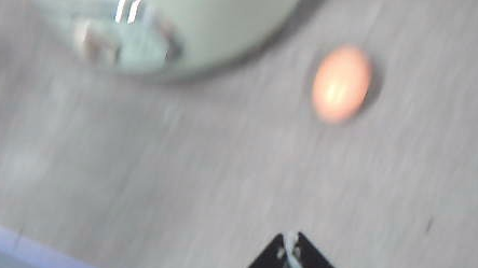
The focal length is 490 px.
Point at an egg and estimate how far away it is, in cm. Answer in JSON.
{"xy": [344, 72], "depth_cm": 37.7}
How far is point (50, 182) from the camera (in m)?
0.446
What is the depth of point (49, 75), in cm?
49.7
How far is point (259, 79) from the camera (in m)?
0.437
